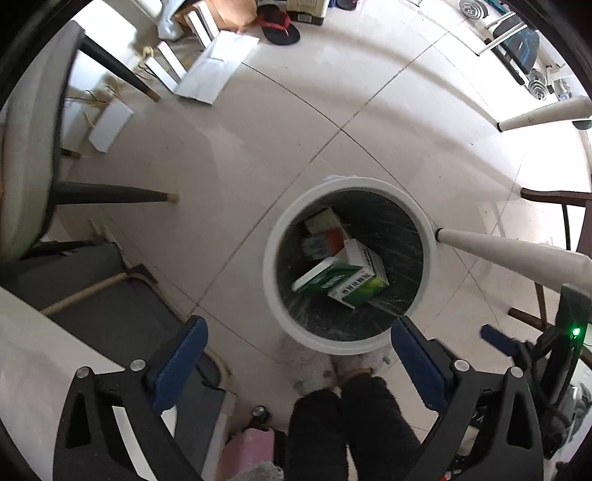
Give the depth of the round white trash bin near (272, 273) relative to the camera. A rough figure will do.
I'd say 28 cm.
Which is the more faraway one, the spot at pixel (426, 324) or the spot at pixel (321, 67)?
I'd go with the spot at pixel (426, 324).
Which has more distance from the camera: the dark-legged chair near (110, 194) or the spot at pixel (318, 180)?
The spot at pixel (318, 180) lies farther out.
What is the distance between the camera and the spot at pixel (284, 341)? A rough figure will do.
Around 55 cm.
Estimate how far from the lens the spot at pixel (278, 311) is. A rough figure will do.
It's about 28 cm away.
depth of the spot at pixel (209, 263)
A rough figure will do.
It's roughly 52 cm from the lens.
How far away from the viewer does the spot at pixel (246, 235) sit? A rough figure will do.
Estimated at 52 cm.
